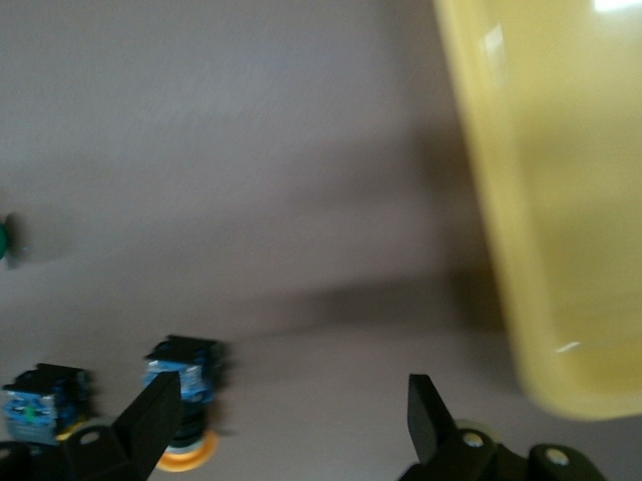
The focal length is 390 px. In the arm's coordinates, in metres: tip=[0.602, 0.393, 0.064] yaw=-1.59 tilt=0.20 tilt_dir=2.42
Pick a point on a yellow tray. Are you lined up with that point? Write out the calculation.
Yellow tray: at (547, 70)
Spot straight below the gripper: (319, 311)
Gap right in the picture ≈ 0.109 m
Gap up in the picture ≈ 0.130 m
Picture right, in the arm's axes = (cos(yaw), sin(yaw)) = (cos(-1.59), sin(-1.59)) = (-0.019, -1.000)
Picture up, in the arm's axes = (-sin(yaw), cos(yaw)) = (1.000, -0.019)
Move = gap right × picture right + gap up × picture up = 0.109 × (-0.019, -1.000) + 0.130 × (1.000, -0.019) = (0.128, -0.111) m
Goal = tip + move = (0.602, 0.393) + (0.128, -0.111) = (0.730, 0.282) m
Length of the move = √(0.128² + (-0.111)²) = 0.169 m
Lined up (within 0.02 m)? 0.169 ≥ 0.02, so no
